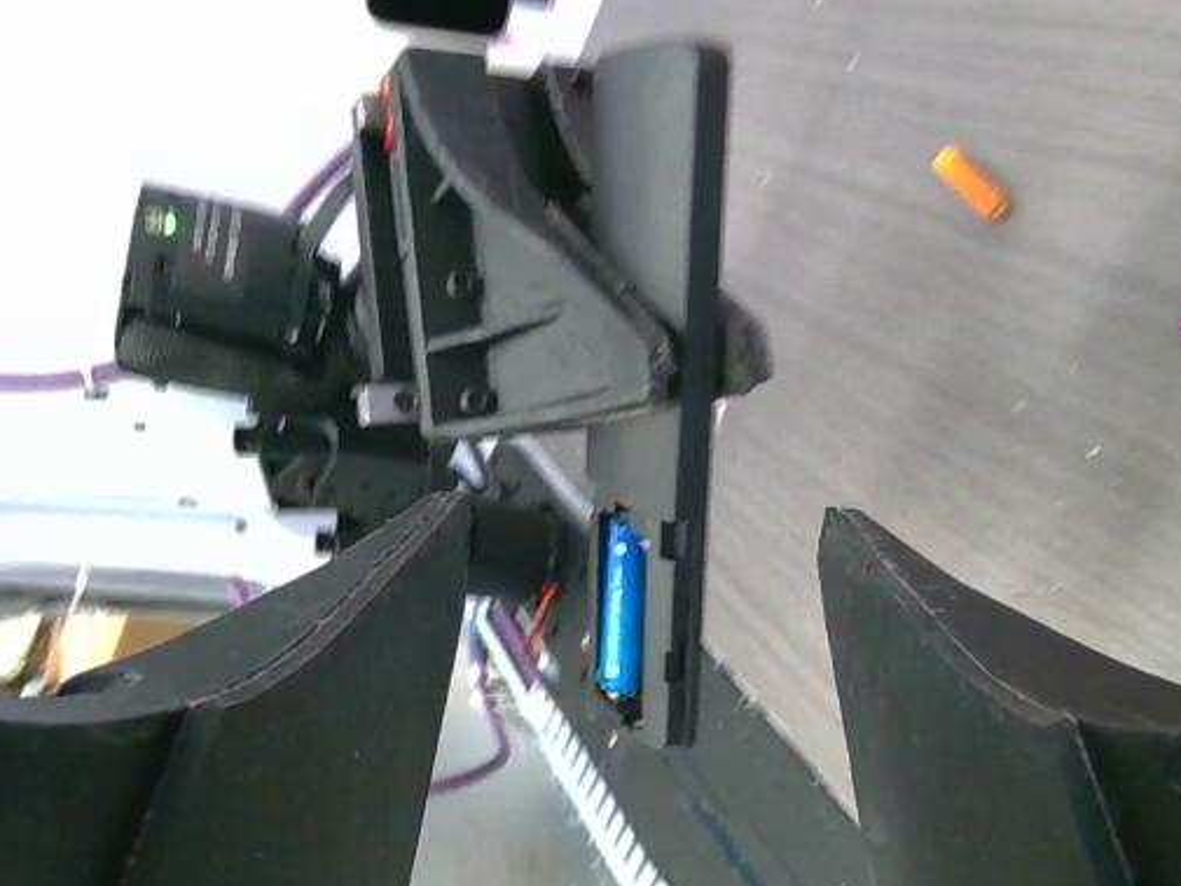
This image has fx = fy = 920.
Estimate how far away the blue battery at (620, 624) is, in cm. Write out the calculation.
Real size: about 4.3 cm
Edges: (620, 515), (620, 700)
Apparent size = 700 - 515 = 185 px
Depth = focal length * real size / apparent size = 920 * 4.3 / 185 = 21.4 cm
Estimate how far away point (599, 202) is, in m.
0.20
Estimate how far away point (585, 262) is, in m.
0.19
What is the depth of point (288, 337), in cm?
29.8
